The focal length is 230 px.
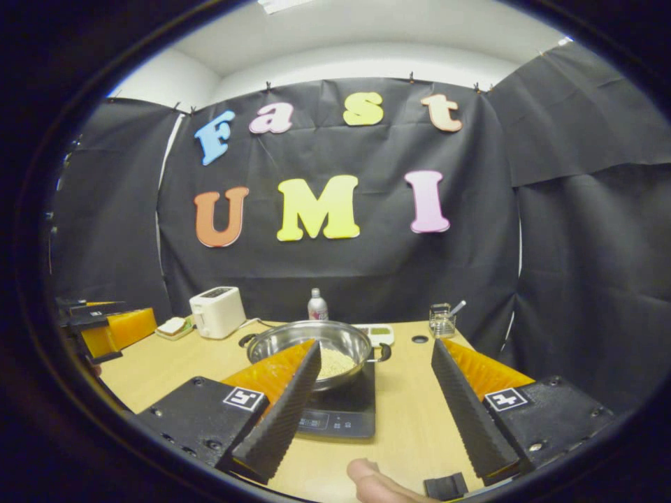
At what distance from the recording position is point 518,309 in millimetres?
732

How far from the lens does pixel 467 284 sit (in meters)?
0.841

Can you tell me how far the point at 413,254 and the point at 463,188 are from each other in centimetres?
41.1

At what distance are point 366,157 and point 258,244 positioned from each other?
2.192 feet

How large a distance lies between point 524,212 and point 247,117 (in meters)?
1.503

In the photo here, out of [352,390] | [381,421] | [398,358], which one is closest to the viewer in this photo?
[381,421]

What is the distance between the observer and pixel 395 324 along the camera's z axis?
0.774 metres

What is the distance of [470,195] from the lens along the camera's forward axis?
835 mm

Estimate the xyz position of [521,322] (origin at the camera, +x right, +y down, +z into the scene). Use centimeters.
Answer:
(80.7, 36.2, 69.3)

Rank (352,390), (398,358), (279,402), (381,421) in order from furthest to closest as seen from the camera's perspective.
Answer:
(398,358), (352,390), (381,421), (279,402)

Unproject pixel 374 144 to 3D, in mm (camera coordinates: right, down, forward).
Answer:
(161, -574, 938)

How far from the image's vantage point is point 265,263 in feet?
3.291

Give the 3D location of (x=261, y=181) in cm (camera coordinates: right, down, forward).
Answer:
(-37.1, -37.9, 100.1)

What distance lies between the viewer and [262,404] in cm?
6.7

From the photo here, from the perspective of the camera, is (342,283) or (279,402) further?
(342,283)

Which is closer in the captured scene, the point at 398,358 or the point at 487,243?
the point at 398,358

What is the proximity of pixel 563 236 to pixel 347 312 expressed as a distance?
0.958 m

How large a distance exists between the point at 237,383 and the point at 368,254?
34.42 inches

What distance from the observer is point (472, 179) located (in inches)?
32.45

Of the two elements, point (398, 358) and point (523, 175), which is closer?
point (398, 358)

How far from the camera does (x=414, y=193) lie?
891 mm

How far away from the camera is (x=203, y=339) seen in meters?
0.683

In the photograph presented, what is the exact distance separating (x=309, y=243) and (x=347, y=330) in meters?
0.558
